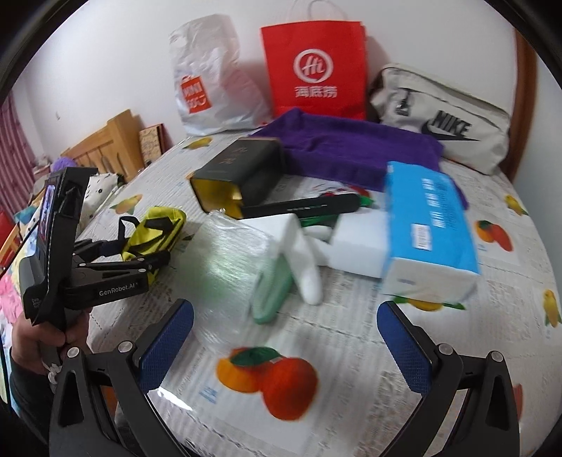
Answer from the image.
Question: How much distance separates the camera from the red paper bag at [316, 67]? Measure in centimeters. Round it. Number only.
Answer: 36

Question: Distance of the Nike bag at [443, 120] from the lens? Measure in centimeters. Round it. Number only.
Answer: 30

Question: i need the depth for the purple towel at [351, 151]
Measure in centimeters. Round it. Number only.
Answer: 36

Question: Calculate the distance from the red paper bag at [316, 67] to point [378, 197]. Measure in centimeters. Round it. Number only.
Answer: 34

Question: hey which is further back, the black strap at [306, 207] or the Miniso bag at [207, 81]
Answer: Miniso bag

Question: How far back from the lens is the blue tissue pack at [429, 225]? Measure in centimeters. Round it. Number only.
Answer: 16

